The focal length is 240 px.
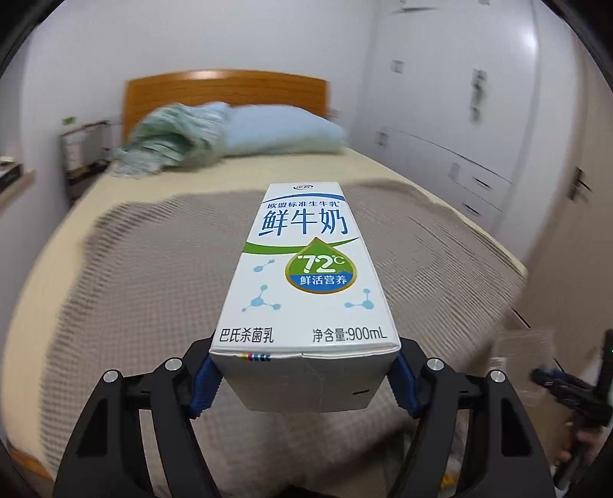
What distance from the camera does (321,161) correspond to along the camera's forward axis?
4.205 feet

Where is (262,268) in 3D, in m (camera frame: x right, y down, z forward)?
(-0.021, 0.006, 0.119)

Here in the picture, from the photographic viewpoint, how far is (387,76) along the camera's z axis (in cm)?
160.0

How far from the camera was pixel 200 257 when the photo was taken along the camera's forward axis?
1.541ft

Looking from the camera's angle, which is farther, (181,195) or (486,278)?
(181,195)

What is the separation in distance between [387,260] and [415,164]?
1475 mm

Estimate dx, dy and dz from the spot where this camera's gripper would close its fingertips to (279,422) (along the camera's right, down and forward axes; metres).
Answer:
(-0.030, 0.171, 0.111)

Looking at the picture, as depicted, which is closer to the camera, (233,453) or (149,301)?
(233,453)

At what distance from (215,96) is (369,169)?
1.300m

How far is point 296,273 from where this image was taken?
0.115 metres

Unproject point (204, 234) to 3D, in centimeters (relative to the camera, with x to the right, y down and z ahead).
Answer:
(-24.2, -5.7, 54.3)

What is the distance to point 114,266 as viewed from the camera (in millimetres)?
395

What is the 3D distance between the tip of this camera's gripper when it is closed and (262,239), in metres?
0.053

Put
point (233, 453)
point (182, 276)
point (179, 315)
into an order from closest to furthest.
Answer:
point (233, 453), point (179, 315), point (182, 276)

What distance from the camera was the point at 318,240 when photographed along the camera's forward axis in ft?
0.452

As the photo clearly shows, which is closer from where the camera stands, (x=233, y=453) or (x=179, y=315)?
(x=233, y=453)

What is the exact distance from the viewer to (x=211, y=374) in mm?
80

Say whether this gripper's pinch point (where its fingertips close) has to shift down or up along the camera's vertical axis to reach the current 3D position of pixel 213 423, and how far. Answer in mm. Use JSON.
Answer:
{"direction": "down", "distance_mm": 171}

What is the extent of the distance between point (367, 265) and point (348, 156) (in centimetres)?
155.0

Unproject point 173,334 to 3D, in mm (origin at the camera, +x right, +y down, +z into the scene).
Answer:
(-203, 120, 316)

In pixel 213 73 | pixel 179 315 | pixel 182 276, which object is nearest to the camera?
pixel 179 315

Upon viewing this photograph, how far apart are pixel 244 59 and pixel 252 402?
2138mm

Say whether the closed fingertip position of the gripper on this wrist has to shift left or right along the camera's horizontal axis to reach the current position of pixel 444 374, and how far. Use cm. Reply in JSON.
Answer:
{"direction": "right", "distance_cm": 5.0}

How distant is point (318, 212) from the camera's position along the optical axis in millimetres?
167

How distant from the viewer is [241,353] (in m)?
0.080

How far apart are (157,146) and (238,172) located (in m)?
0.418

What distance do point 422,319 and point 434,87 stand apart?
1.777 metres
